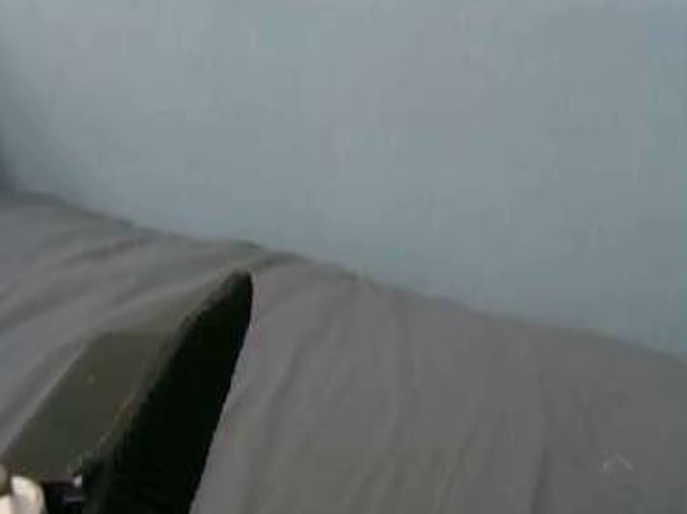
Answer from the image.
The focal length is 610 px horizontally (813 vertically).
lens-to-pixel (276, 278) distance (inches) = 29
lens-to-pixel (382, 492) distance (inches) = 18
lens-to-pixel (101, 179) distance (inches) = 39
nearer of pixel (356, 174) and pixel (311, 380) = pixel (311, 380)
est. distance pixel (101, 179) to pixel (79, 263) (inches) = 10
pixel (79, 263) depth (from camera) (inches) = 30
